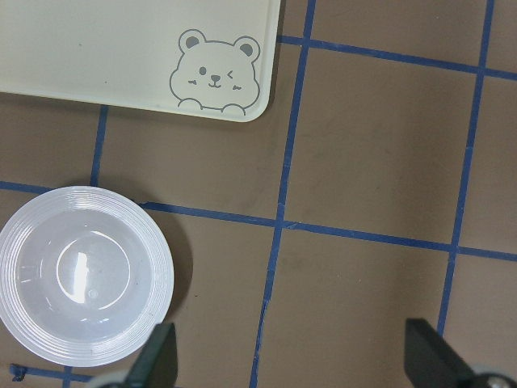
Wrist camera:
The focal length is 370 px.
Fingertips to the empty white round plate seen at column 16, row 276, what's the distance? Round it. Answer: 0.44 meters
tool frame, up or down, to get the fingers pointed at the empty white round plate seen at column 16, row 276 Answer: down
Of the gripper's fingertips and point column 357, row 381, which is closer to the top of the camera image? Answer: the gripper's fingertips
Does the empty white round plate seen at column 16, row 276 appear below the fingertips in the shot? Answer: no
